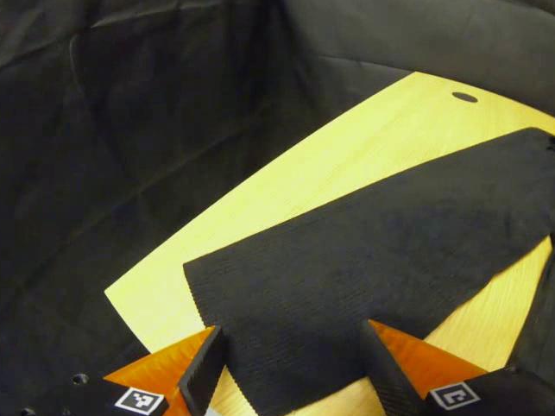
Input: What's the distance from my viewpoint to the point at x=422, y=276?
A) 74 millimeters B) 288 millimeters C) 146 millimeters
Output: C)
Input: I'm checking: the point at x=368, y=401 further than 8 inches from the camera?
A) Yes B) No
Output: B)
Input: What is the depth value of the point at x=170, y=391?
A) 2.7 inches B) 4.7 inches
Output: A)
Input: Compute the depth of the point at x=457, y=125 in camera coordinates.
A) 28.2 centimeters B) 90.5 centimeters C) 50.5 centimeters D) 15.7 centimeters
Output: A)
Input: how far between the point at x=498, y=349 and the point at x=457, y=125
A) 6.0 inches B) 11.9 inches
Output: B)
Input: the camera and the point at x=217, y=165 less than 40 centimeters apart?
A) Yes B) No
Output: B)
